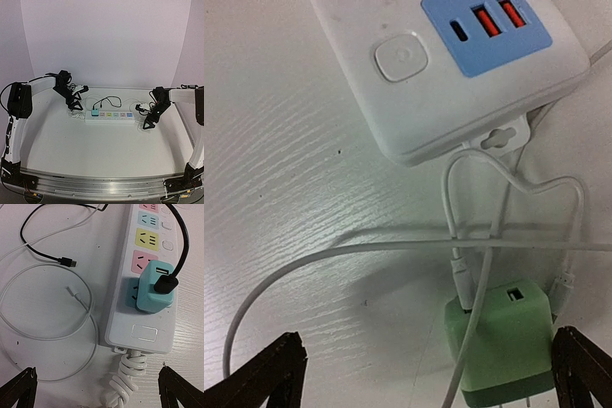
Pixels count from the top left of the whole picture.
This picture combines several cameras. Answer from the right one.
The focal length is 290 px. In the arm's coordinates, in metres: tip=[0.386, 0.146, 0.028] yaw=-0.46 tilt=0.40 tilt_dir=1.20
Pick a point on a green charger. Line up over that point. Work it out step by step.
Green charger: pixel (508, 339)
Spot straight below the gripper: (430, 317)
Error right in the picture ~ 0.029 m
Error up in the picture ~ 0.002 m
Picture right, in the arm's axes = (cos(yaw), sin(yaw)) = (cos(-0.46), sin(-0.46)) = (0.896, -0.444)
Picture up, in the arm's axes = (-sin(yaw), cos(yaw)) = (0.444, 0.896)
Move = error right * picture right + error up * picture up = 0.029 * (0.896, -0.444) + 0.002 * (0.444, 0.896) = (0.027, -0.011) m
Goal = tip + move = (0.386, 0.146) + (0.027, -0.011) = (0.413, 0.135) m
Distance to move = sqrt(0.027**2 + (-0.011)**2) = 0.029 m
Already lined up (within 0.02 m)? 0.029 >= 0.02, so no
